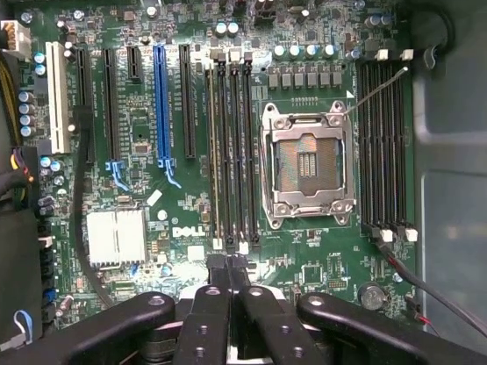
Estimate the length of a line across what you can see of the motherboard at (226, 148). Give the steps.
Actual size ≈ 30.5 cm
Edge pixels: (41, 156), (410, 142)
Size in pixels = √((410 - 41)² + (156 - 142)²) = 369 px
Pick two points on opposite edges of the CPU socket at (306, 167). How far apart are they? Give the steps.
Actual size ≈ 8.4 cm
Edge pixels: (304, 113), (309, 215)
Size in pixels = √((309 - 304)² + (215 - 113)²) = 102 px
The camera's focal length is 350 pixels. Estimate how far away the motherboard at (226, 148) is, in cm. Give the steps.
Distance = focal length · actual size / size in pixels = 350 · 30.5 / 369 = 28.9 cm
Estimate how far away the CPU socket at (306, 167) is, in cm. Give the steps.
Distance = focal length · actual size / size in pixels = 350 · 8.4 / 102 = 28.8 cm
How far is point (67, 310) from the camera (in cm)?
28.4
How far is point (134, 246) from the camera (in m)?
0.275
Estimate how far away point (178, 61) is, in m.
0.281
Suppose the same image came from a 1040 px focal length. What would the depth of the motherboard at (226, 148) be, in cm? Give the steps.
Distance = focal length · actual size / size in pixels = 1040 · 30.5 / 369 = 86.0 cm
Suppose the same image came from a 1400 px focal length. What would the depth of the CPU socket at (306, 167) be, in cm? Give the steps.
Distance = focal length · actual size / size in pixels = 1400 · 8.4 / 102 = 115.3 cm
